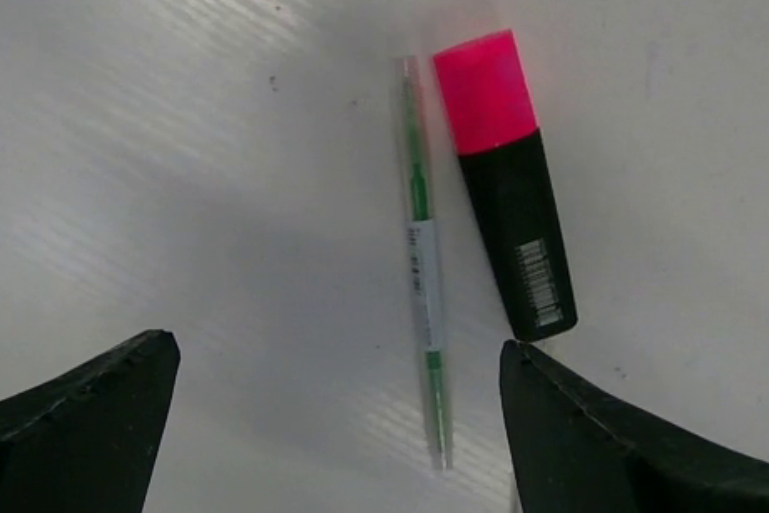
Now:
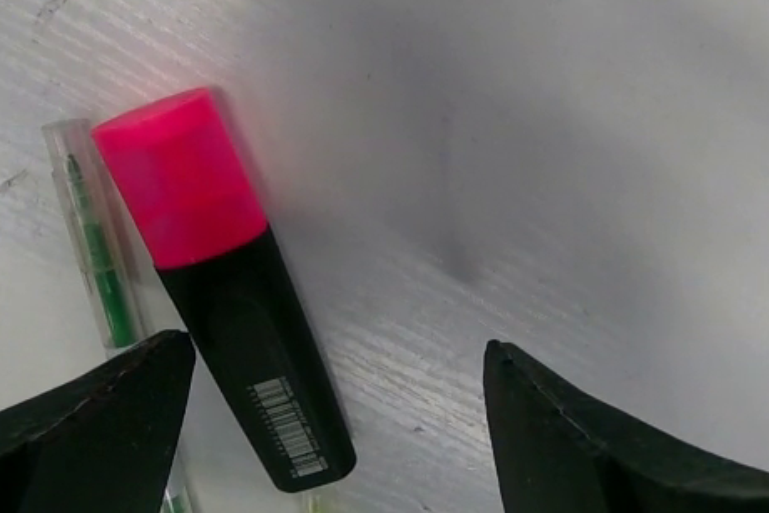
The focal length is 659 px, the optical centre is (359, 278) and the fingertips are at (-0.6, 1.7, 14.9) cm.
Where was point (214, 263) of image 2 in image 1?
[504, 148]
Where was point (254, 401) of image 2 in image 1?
[519, 259]
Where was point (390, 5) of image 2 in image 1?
out of view
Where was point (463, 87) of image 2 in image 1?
[664, 33]
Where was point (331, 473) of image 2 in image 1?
[565, 323]
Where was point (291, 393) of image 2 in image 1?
[545, 253]
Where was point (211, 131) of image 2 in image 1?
[507, 59]
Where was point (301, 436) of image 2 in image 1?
[547, 290]
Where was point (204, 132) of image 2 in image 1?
[502, 60]
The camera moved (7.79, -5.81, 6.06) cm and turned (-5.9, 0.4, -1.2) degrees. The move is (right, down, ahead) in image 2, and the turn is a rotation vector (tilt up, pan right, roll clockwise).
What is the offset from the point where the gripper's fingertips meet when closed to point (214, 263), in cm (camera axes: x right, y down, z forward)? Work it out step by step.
Match in image 1: (504, 148)
Lens distortion: small
Corrected for the turn = (504, 148) rotated by (5.9, -0.4, 1.2) degrees = (506, 79)
Parallax in x = 506 − 214 = 292 px
Pixels from centre = 506 − 359 = 147 px
Depth = (focal length × move right − pixels from centre × move ahead) / parallax = (659 × 7.79 − 147 × 6.06) / 292 = (5133.61 − 890.82) / 292 = 4242.79 / 292 = 14.5 cm
Right of the camera = (x − centre x) × depth / focal length = (214 − 359) × 14.5 / 659 = -3.2 cm
Down from the camera = (y − centre y) × depth / focal length = (263 − 278) × 14.5 / 659 = -0.3 cm
From the fingertips = (right, down, depth) − fingertips = (-3.2, -0.3, 14.5) − (-0.6, 1.7, 14.9) = (-2.6, -2.0, -0.4) cm
Is that point where the fingertips would close? maybe
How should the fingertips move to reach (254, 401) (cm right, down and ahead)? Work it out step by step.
Match in image 1: (519, 259)
Lens distortion: small
Corrected for the turn = (519, 259) rotated by (5.9, -0.4, 1.2) degrees = (516, 194)
Parallax in x = 516 − 254 = 262 px
Pixels from centre = 516 − 359 = 157 px
Depth = (focal length × move right − pixels from centre × move ahead) / parallax = (659 × 7.79 − 157 × 6.06) / 262 = (5133.61 − 951.42) / 262 = 4182.19 / 262 = 16.0 cm
Right of the camera = (x − centre x) × depth / focal length = (254 − 359) × 16.0 / 659 = -2.5 cm
Down from the camera = (y − centre y) × depth / focal length = (401 − 278) × 16.0 / 659 = 3.0 cm
From the fingertips = (right, down, depth) − fingertips = (-2.5, 3.0, 16.0) − (-0.6, 1.7, 14.9) = (-1.9, 1.3, 1.1) cm
Is that point where the fingertips would close? maybe
